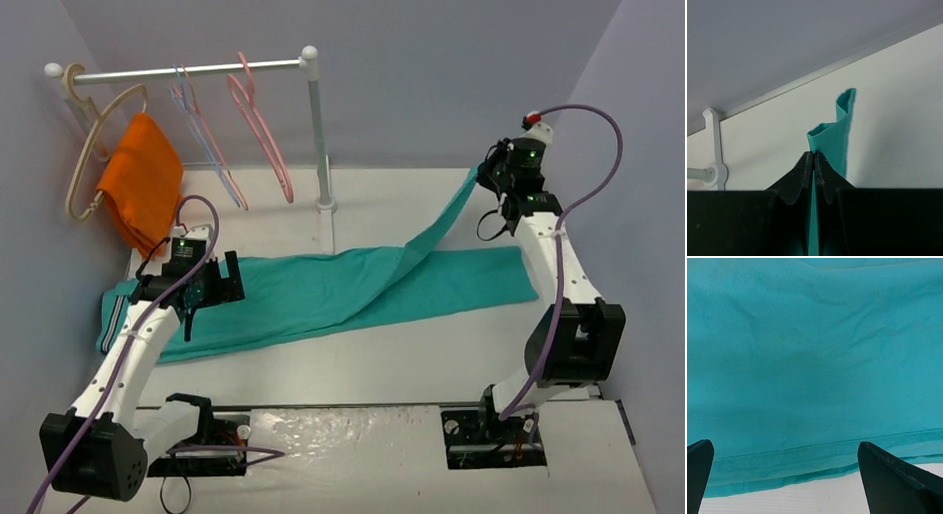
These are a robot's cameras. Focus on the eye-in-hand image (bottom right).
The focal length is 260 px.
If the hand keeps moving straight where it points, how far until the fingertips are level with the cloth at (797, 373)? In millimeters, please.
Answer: 107mm
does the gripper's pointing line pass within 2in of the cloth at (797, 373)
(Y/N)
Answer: Y
